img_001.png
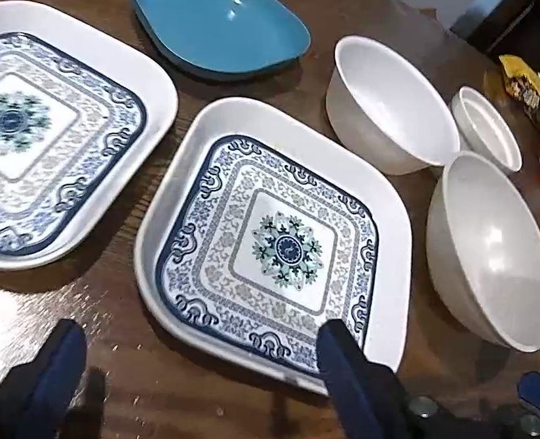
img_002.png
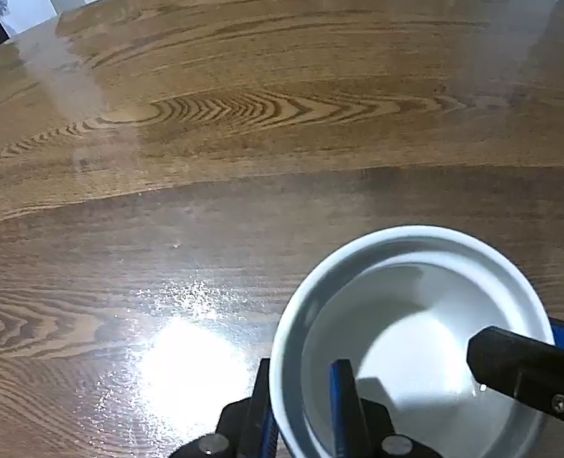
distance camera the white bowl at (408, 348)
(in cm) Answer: 13 cm.
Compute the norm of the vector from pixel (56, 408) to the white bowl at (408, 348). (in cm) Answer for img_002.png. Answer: 19 cm.
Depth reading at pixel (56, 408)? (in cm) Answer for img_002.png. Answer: 17 cm.
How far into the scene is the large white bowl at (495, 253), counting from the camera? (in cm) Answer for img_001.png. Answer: 29 cm.
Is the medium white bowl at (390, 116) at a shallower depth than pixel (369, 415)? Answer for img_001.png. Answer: No.
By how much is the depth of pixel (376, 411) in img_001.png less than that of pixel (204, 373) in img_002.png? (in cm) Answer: 9 cm.
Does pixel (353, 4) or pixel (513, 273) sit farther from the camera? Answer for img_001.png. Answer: Pixel (353, 4).
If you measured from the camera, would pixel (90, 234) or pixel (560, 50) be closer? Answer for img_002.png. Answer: Pixel (90, 234).
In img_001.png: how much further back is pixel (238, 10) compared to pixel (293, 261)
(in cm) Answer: 9 cm.
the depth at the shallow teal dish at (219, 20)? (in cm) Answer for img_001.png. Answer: 29 cm.
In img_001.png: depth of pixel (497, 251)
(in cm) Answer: 29 cm.
